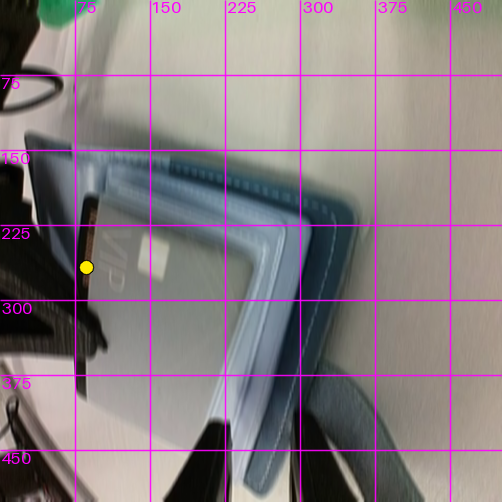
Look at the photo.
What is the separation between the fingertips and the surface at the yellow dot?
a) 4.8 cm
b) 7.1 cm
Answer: b
